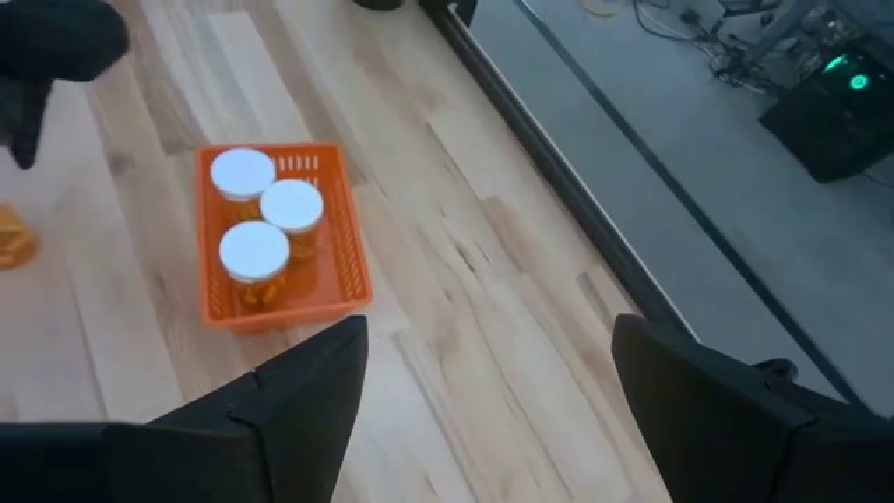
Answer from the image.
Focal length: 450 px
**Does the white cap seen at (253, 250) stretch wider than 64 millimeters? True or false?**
false

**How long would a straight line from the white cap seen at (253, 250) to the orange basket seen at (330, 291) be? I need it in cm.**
I'd say 8.6 centimeters.

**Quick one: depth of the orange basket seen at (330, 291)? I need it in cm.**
38.2 centimeters, roughly.

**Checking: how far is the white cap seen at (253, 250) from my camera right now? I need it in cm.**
The depth is 31.1 centimeters.

